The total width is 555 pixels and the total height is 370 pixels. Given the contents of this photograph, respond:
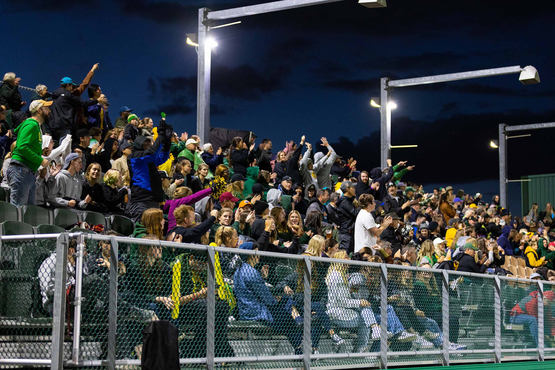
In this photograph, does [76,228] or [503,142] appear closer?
[76,228]

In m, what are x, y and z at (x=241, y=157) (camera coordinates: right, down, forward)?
(-0.82, -0.64, 29.81)

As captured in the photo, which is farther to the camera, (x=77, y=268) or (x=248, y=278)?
(x=248, y=278)

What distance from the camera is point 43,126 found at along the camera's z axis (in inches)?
947

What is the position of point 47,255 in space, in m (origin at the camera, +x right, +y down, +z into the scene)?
(-1.67, 0.52, 9.51)

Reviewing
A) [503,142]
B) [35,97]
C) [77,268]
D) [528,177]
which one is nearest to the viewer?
[77,268]

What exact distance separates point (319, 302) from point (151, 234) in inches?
74.6

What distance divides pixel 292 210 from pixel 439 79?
16520 millimetres

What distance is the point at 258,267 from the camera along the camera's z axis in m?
11.6

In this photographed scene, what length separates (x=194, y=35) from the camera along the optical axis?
32.6 m

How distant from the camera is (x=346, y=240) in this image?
25687 millimetres

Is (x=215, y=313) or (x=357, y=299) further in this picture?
(x=357, y=299)

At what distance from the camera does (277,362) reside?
1184cm

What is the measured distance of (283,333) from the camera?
12047mm

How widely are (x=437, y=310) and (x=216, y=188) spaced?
11470mm

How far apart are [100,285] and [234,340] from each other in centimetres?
214

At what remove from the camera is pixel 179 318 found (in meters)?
10.2

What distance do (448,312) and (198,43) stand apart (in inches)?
677

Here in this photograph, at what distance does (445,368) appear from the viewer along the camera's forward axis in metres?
15.3

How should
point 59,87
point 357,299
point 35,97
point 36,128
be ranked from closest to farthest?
point 357,299 → point 36,128 → point 59,87 → point 35,97

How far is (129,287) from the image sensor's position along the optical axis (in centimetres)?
959

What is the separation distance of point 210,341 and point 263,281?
114cm

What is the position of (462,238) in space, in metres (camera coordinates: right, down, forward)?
(3.68, 1.07, 26.08)
